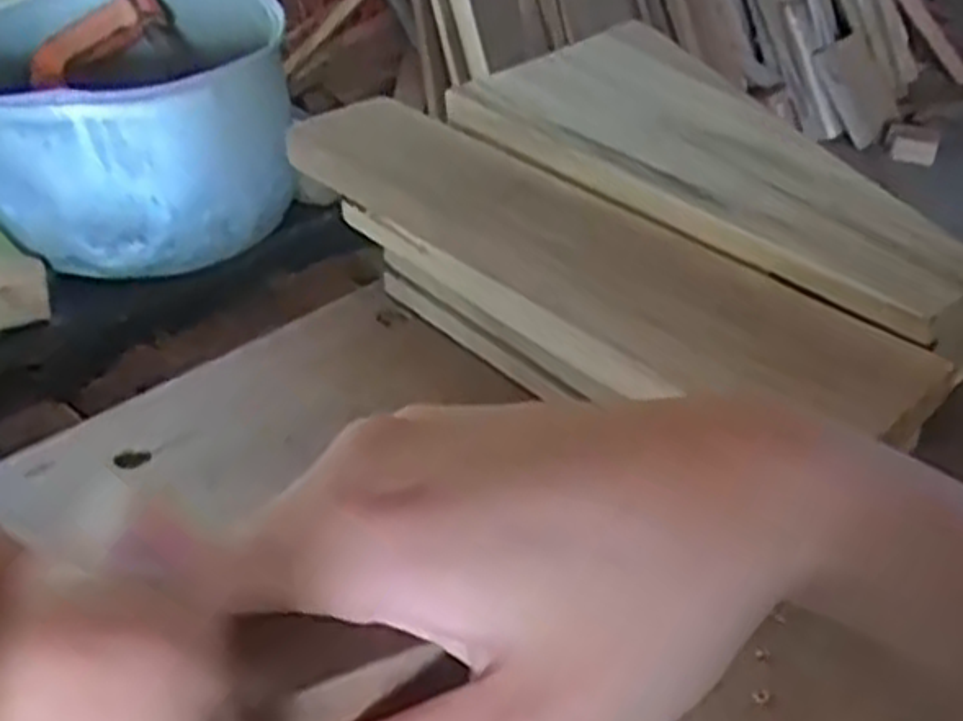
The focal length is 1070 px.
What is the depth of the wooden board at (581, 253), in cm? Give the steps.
Endpoints: (289, 151), (915, 443)
Physical span ≈ 33.0 cm
Span in pixels = √((915 - 289)² + (443 - 151)²) = 691 px
Depth = focal length · physical span / span in pixels = 1070 · 33.0 / 691 = 51.1 cm
